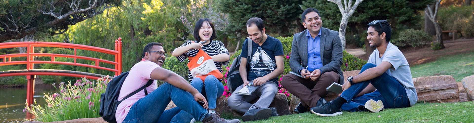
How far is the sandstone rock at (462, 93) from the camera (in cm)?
445.7
